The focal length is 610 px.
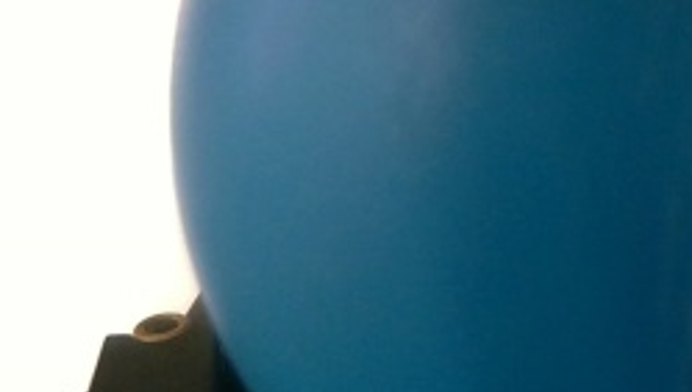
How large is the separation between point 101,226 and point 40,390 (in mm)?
59

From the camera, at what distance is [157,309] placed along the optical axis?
0.694 feet

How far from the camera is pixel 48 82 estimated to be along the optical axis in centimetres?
26.2

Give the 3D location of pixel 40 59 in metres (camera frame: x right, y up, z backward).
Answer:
(-0.129, 0.058, -0.269)

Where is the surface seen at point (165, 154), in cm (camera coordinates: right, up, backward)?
(-7.0, 1.6, -24.3)

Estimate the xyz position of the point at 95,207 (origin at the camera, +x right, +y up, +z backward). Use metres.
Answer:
(-0.092, -0.004, -0.233)

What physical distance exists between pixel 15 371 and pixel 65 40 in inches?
5.63

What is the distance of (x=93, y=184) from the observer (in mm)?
237

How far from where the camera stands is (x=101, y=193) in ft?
0.771

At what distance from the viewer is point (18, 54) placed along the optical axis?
27.0cm

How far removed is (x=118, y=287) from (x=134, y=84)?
9.0cm

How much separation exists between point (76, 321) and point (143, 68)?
0.361 feet

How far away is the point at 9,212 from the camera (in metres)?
0.233

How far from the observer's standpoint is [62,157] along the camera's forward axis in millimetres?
244

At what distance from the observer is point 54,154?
24.5cm

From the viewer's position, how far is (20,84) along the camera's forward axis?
0.860 feet

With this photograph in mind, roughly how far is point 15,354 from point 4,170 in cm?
7.4
